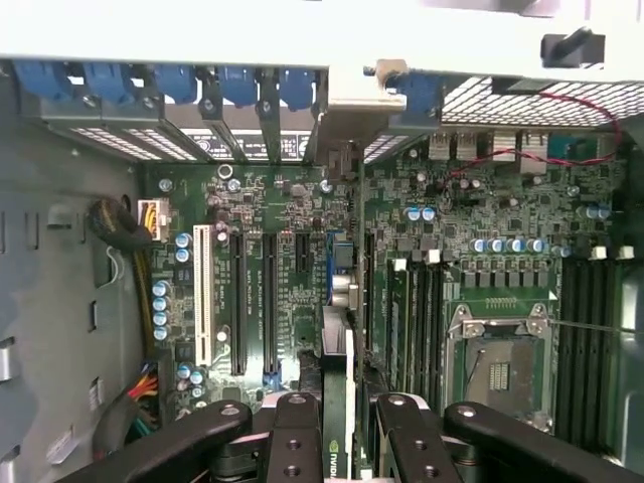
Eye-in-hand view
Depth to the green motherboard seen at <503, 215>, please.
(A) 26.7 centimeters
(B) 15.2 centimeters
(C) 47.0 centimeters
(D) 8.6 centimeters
(A)
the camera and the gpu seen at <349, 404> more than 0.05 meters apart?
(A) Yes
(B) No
(A)
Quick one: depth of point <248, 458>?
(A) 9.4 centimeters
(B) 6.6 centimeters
(A)
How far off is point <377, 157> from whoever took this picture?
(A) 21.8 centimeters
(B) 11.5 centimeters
(A)
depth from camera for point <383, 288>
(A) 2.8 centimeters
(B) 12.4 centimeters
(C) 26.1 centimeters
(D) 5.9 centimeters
(C)
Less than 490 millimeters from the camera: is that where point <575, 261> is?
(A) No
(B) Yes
(B)
